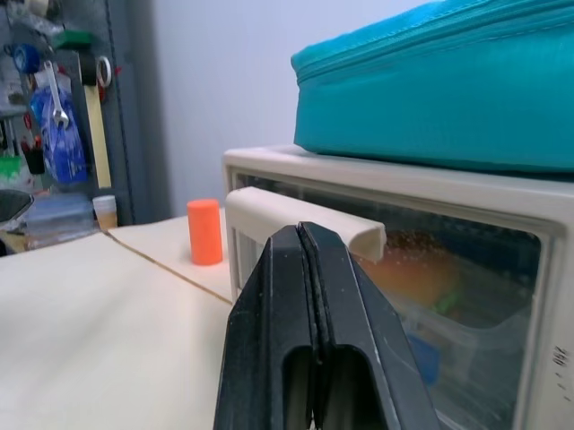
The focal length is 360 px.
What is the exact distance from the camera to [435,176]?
158 mm

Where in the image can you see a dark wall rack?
(122, 134)

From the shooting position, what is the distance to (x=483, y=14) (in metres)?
0.136

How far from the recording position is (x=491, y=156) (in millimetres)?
145

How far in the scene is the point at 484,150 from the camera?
147 mm

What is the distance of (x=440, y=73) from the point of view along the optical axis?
155 mm

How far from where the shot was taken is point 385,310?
0.065m

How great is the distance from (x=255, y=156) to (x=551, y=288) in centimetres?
20.8

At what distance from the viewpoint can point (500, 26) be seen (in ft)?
0.438

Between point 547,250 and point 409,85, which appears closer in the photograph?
point 547,250

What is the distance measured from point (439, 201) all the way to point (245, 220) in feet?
0.337

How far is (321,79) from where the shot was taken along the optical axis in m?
0.231

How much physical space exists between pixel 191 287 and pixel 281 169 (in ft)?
0.972

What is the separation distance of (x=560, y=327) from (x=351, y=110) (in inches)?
5.64

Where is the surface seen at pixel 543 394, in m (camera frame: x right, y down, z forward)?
(0.097, 0.067, 0.130)

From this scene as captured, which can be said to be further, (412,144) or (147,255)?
(147,255)

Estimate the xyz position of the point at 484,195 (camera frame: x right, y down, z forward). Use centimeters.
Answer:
(8.0, -0.7, 13.9)
